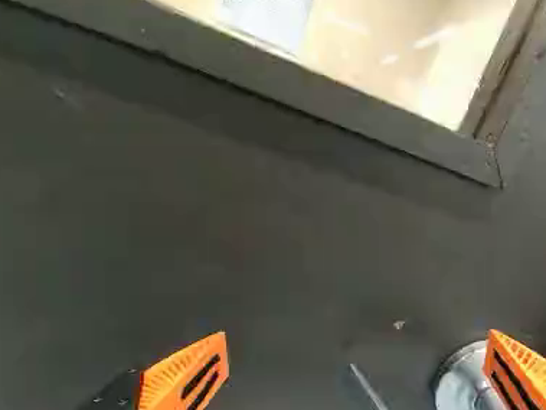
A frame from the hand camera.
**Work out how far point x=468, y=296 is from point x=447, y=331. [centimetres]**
3.1 cm

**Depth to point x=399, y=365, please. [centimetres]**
22.6 cm

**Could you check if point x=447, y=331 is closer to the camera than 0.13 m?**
No

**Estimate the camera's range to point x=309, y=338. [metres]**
0.228 m

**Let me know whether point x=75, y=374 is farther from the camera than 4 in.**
Yes

